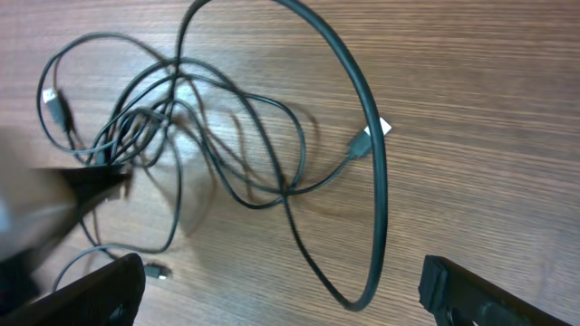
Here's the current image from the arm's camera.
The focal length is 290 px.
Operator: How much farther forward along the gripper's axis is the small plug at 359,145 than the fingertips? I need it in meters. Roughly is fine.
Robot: 0.13 m
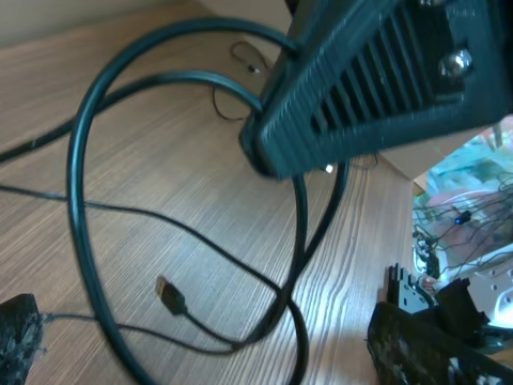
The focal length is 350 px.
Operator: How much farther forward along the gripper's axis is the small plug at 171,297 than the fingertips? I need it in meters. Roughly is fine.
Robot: 0.24 m
